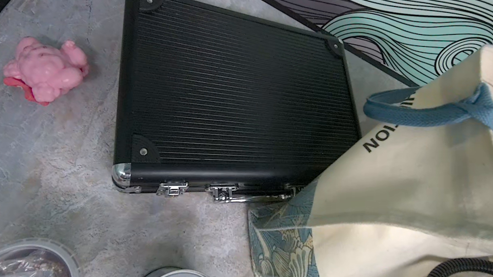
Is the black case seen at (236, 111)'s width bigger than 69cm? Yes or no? No.
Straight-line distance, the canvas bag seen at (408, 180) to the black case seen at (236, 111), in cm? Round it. Roughly 17cm in a straight line.
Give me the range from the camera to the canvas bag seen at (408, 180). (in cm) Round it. It's about 19cm away.
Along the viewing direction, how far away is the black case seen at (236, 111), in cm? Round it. 29cm.
